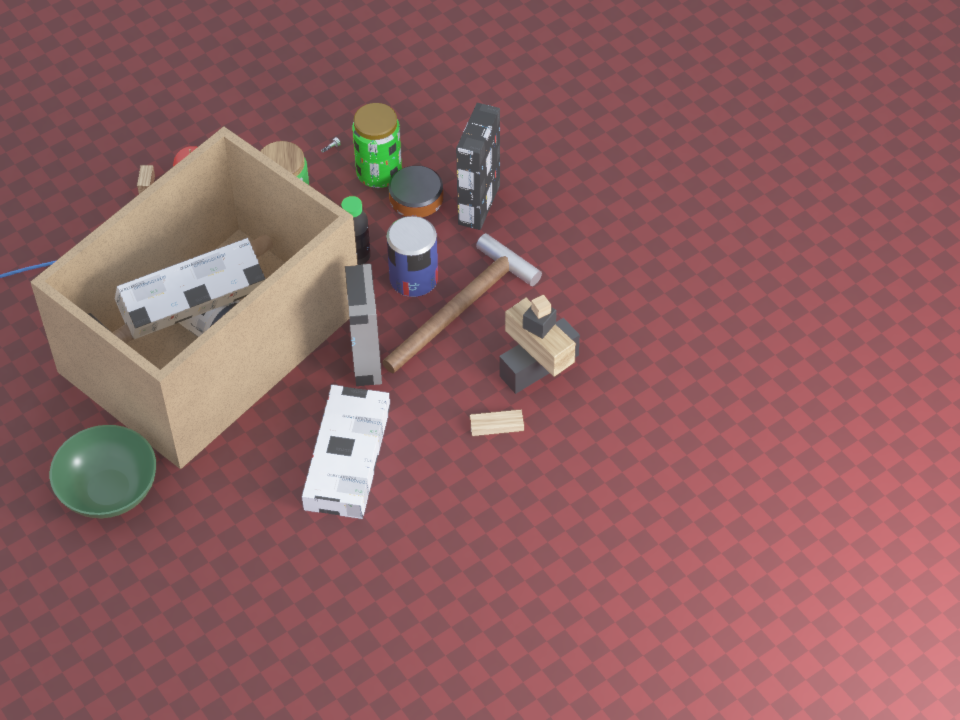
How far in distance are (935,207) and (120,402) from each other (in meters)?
1.291

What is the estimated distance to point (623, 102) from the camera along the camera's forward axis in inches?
133.20

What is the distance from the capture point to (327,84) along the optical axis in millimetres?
3411

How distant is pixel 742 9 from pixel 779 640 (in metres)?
1.187

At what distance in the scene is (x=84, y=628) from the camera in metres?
2.837

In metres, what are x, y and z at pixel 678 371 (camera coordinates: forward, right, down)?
(3.075, 0.293, 0.017)

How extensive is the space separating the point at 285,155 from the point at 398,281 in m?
0.261

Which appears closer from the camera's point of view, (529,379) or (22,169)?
(529,379)

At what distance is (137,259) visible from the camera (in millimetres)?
3058

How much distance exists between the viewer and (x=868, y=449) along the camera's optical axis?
299.3cm

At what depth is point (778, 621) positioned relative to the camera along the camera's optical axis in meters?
2.834

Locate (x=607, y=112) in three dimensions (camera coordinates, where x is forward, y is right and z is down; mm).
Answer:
(3371, 206, -401)

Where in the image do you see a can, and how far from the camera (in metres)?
[412, 256], 3.073 metres

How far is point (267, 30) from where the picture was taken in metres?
3.483

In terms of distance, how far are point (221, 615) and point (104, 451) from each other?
31.7cm

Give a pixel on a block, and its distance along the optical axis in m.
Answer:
(540, 323), 2.959 m

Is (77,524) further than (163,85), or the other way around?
(163,85)

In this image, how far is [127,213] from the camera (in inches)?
117.06

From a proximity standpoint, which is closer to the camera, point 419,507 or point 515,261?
point 419,507
